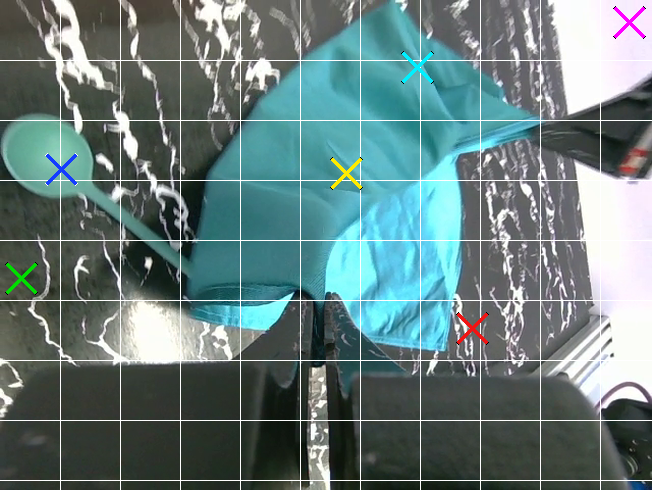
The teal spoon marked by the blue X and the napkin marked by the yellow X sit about nineteen centimetres from each other.
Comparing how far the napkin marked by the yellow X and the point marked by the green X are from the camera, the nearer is the point marked by the green X.
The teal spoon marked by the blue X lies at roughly twenty-two centimetres from the camera.
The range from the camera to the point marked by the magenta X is sixty-one centimetres.
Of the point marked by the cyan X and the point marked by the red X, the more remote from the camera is the point marked by the red X.
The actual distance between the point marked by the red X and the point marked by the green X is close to forty-four centimetres.
